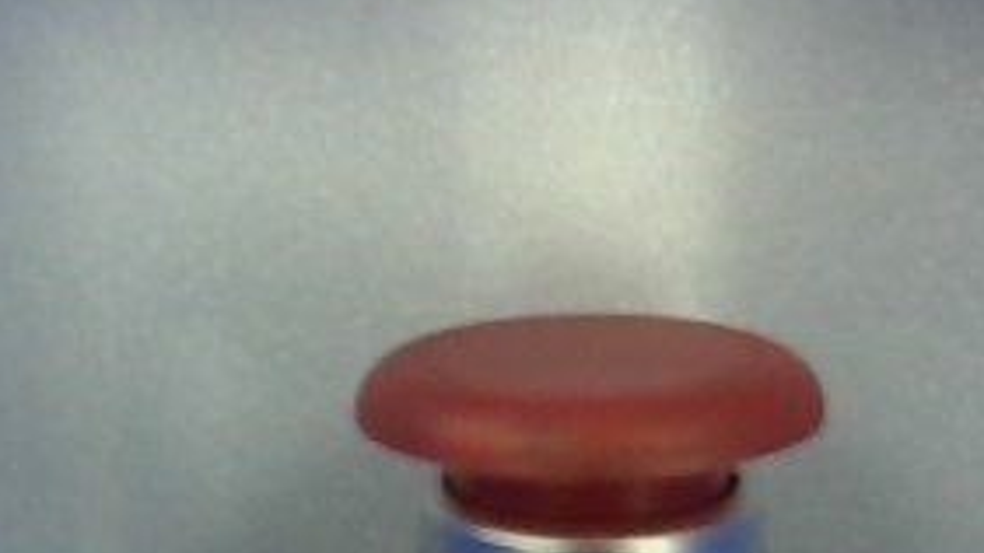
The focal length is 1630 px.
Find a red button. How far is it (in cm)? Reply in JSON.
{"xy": [565, 425], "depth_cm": 12.8}
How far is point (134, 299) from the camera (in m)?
0.159
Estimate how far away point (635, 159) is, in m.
0.157
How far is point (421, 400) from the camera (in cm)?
13.9
